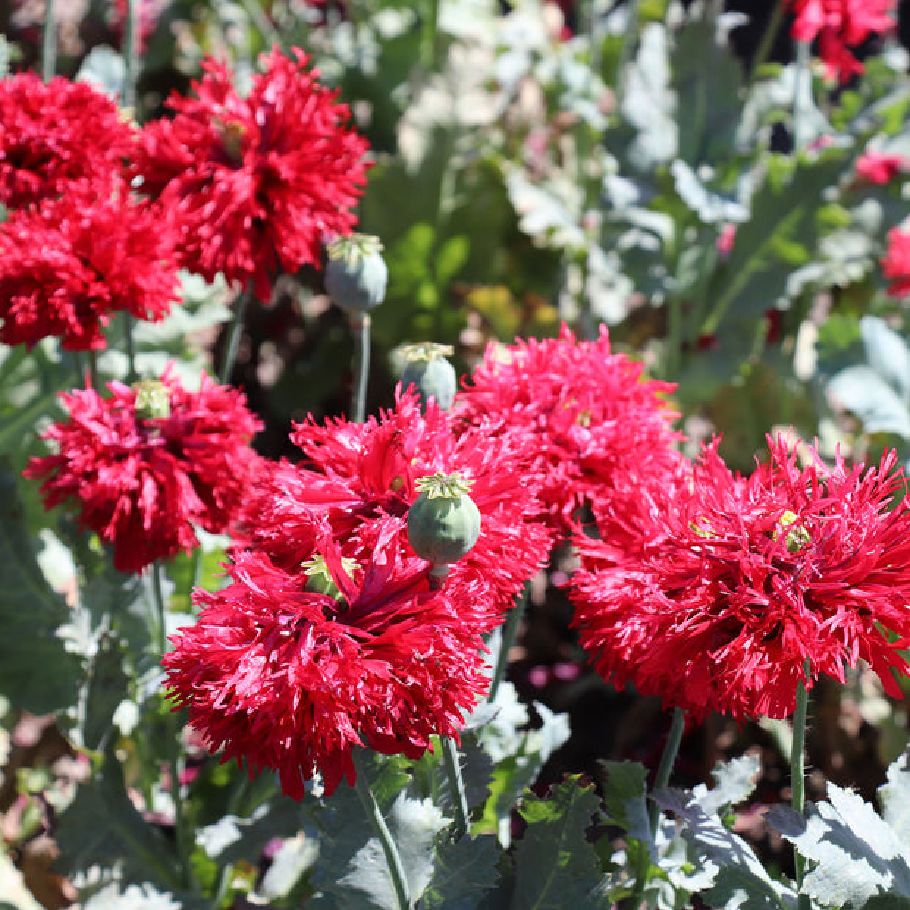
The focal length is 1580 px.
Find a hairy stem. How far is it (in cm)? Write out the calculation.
Pixel: (799, 780)
Edge pixels: (802, 680), (802, 909)
Apparent size = 909 - 680 = 229 px
Real size ≈ 7.2 cm
Distance = focal length × real size / apparent size = 1580 × 7.2 / 229 = 49.7 cm
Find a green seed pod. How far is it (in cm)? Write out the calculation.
Pixel: (443, 520)
Edge pixels: (439, 574), (446, 474)
Apparent size = √((446 - 439)² + (574 - 474)²) = 100 px
Real size ≈ 2.8 cm
Distance = focal length × real size / apparent size = 1580 × 2.8 / 100 = 44.2 cm
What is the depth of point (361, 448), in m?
0.49
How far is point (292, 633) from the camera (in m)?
0.45
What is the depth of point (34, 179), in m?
0.65
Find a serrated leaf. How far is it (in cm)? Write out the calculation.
Pixel: (727, 857)
Edge pixels: (664, 790), (771, 909)
Apparent size = √((771 - 664)² + (909 - 790)²) = 160 px
Real size ≈ 5.3 cm
Distance = focal length × real size / apparent size = 1580 × 5.3 / 160 = 52.3 cm
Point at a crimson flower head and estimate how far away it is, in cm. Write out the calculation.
Pixel: (328, 659)
Edge pixels: (169, 686), (480, 639)
Apparent size = √((480 - 169)² + (686 - 639)²) = 315 px
Real size ≈ 8.9 cm
Distance = focal length × real size / apparent size = 1580 × 8.9 / 315 = 44.6 cm
